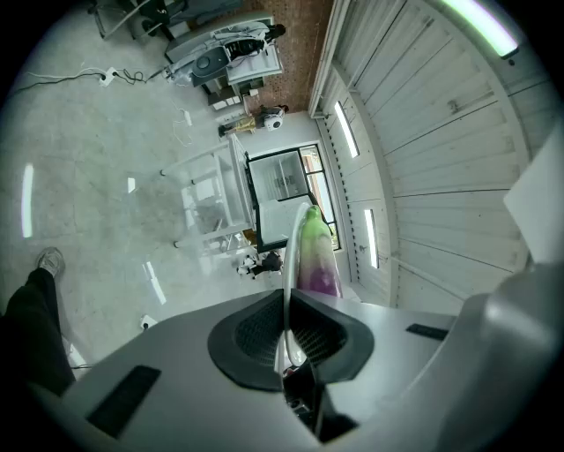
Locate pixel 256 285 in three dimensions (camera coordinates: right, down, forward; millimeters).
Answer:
(-600, 1358, 2800)

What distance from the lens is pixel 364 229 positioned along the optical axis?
3.159 meters

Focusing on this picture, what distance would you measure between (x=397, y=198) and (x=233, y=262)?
2.967m

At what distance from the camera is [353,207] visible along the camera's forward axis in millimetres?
3472

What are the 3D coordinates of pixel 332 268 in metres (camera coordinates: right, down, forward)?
(0.048, 0.043, 0.124)

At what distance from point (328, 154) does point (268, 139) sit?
189.9cm

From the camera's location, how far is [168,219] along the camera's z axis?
1.006 m

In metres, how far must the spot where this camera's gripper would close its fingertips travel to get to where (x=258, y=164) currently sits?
1.204

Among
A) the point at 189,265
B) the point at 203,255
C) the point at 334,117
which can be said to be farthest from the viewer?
the point at 334,117

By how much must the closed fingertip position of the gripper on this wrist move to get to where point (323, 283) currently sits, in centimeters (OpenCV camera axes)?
(3.1, 0.3, 0.9)

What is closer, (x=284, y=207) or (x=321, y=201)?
(x=284, y=207)

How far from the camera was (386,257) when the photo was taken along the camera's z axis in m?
2.401

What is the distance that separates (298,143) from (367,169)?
2.275 m

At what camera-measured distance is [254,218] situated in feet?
3.408

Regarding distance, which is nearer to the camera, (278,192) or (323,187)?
(278,192)

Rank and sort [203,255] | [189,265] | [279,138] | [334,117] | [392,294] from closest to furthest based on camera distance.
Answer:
[189,265] → [203,255] → [392,294] → [334,117] → [279,138]

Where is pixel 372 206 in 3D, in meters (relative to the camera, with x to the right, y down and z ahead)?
(1.961, -0.418, 2.620)

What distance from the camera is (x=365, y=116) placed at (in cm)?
175.3

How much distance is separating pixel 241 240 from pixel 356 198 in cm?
300.7

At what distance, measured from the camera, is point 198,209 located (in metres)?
1.504

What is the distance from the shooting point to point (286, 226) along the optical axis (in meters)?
0.873

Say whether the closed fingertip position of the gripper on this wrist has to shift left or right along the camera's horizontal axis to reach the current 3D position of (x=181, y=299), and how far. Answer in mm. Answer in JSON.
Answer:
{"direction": "left", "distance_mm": 901}

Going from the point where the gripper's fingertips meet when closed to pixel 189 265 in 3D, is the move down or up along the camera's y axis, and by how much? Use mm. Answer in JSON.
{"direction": "down", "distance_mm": 353}

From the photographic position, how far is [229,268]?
1922 millimetres

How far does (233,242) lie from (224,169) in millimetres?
1398

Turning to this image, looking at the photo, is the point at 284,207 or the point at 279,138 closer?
the point at 284,207

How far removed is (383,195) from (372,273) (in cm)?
224.1
